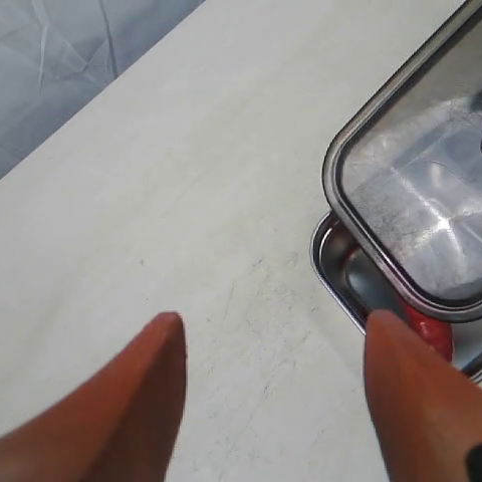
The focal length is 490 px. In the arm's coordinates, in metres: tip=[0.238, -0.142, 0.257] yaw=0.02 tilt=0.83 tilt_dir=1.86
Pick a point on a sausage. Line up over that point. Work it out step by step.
Sausage: pixel (436, 331)
Going straight down, the gripper lands at: (378, 415)
Gap right in the picture ~ 0.047 m
Gap up in the picture ~ 0.052 m
Picture right, in the arm's axes = (cos(yaw), sin(yaw)) = (cos(0.02), sin(0.02)) = (1.000, 0.020)
Picture up, in the arm's axes = (-sin(yaw), cos(yaw)) = (-0.020, 1.000)
Move = gap right * picture right + gap up * picture up = 0.047 * (1.000, 0.020) + 0.052 * (-0.020, 1.000) = (0.046, 0.053) m
Target = tip + move = (0.238, -0.142) + (0.046, 0.053) = (0.284, -0.089) m
Distance to move = sqrt(0.046**2 + 0.053**2) = 0.070 m
Lined up before moving (within 0.02 m)? 0.070 >= 0.02, so no
